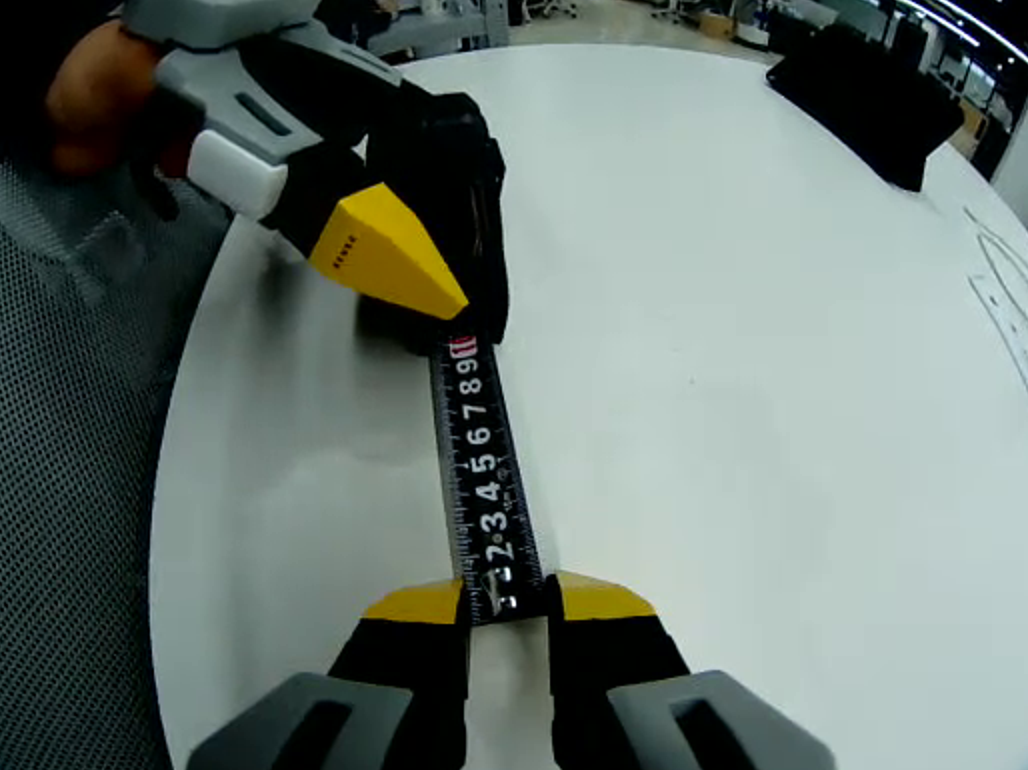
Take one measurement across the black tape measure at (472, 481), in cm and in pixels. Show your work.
Actual size ≈ 2.4 cm
Endpoints: (444, 488), (518, 472)
Size in the image = √((518 − 444)² + (488 − 472)²) = 76 px
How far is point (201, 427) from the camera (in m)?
0.163
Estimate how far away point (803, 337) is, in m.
0.163
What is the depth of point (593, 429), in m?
0.150
